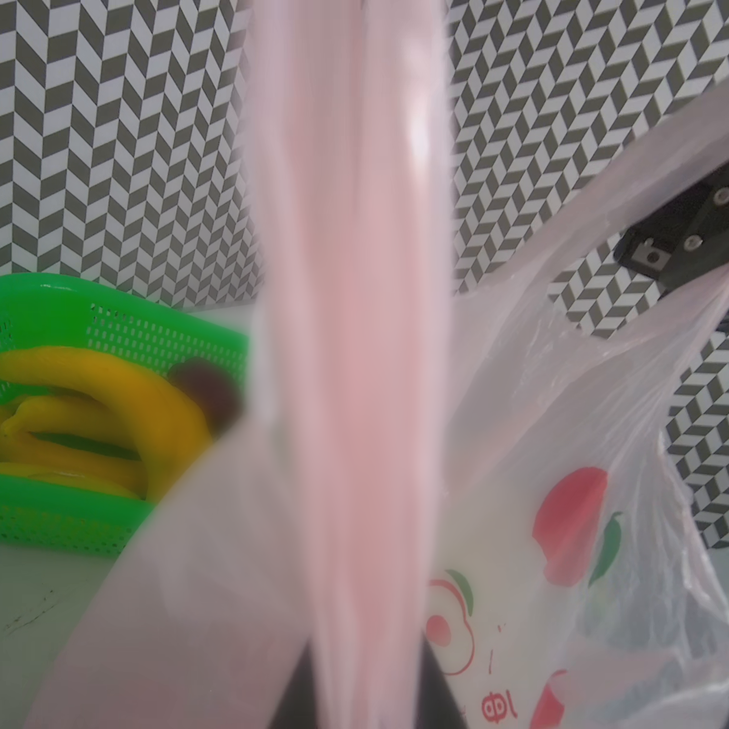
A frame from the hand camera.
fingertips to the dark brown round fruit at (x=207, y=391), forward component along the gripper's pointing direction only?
31.8 cm from the fingertips.
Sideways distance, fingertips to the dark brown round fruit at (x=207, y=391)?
Approximately 14.9 cm to the left.
